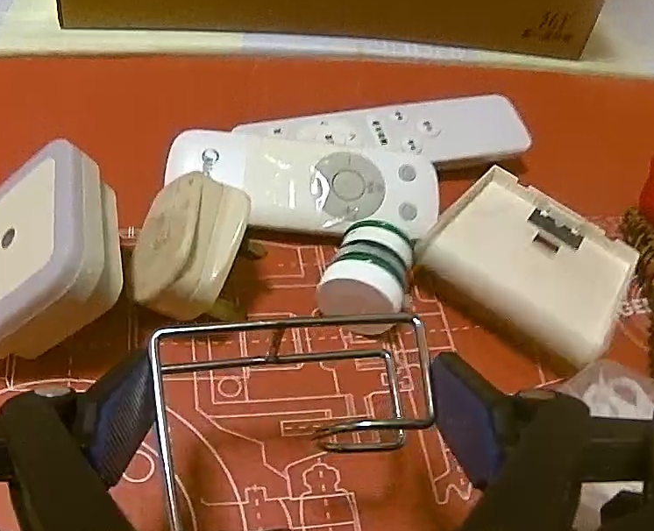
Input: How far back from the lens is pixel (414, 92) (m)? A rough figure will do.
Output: 0.36
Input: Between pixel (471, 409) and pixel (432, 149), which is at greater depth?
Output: pixel (432, 149)
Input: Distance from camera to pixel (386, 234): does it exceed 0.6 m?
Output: no
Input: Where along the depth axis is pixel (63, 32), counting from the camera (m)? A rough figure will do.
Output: 0.34
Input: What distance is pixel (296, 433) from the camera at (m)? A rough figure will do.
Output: 0.22
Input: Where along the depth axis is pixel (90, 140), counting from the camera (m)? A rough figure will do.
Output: 0.30
